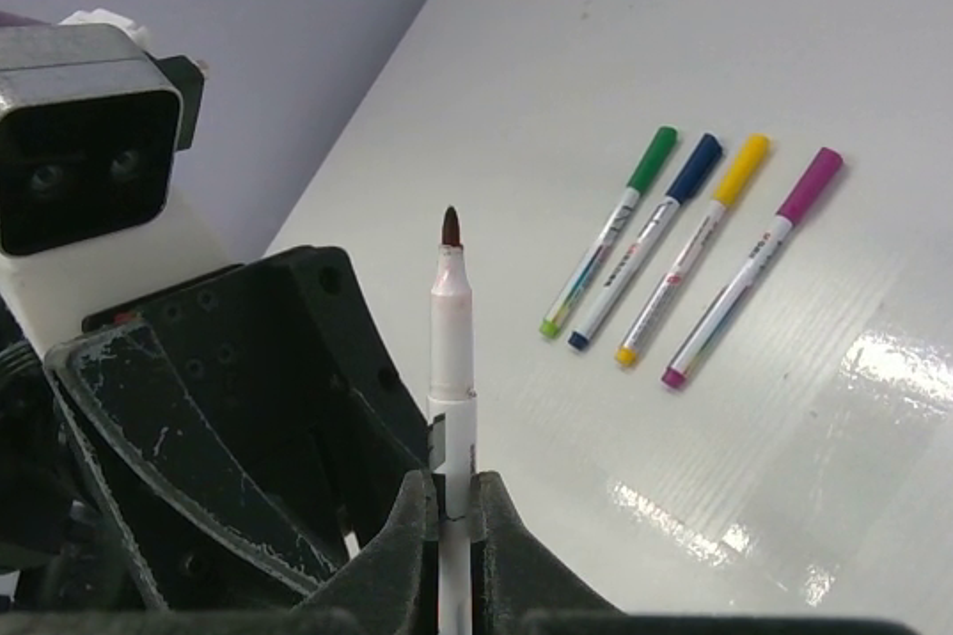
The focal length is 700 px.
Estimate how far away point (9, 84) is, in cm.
13.0
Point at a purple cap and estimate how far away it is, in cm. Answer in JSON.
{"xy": [819, 172], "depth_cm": 33.9}
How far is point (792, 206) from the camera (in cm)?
34.3
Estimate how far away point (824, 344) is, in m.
0.32
